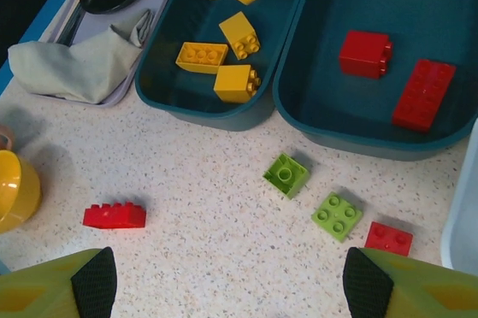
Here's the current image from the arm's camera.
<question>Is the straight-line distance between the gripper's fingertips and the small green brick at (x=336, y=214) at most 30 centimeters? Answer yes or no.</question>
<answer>yes</answer>
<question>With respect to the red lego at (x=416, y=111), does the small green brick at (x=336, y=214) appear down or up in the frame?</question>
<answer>down</answer>
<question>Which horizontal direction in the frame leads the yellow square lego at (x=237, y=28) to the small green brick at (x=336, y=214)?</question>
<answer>right</answer>
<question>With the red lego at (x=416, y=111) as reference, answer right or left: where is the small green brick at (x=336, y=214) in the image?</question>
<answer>left</answer>
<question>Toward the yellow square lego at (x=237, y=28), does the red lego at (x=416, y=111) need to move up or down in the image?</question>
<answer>up</answer>
